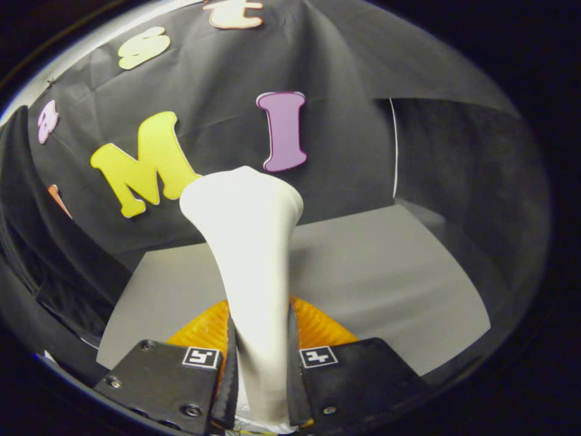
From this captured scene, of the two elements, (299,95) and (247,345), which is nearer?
(247,345)

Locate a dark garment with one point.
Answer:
[35,242]

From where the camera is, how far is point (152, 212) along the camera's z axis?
0.582 meters

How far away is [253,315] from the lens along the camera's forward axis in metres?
0.101

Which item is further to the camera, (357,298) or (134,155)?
(134,155)

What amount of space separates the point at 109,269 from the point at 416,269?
1.542ft

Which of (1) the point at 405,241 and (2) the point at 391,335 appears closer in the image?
(2) the point at 391,335

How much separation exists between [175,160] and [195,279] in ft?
1.495

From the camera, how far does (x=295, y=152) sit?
613mm

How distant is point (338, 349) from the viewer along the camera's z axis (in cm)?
6.6

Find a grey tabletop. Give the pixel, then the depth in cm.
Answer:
(386, 272), 20.7 cm

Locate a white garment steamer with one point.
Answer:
(250, 242)

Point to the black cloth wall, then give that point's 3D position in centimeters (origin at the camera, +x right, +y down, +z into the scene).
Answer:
(343, 158), at (18.5, -23.0, 61.9)

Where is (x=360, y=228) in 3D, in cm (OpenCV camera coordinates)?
(11.1, 1.9, 29.5)

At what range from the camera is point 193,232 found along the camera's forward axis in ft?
2.205

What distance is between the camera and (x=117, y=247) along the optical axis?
24.37 inches

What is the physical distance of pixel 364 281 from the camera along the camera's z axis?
0.204 m

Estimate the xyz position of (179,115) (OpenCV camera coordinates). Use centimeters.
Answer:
(-31.5, -35.6, 42.9)

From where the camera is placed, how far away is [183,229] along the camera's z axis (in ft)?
2.139

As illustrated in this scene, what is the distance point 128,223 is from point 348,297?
806 mm

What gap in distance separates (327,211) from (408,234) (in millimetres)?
490
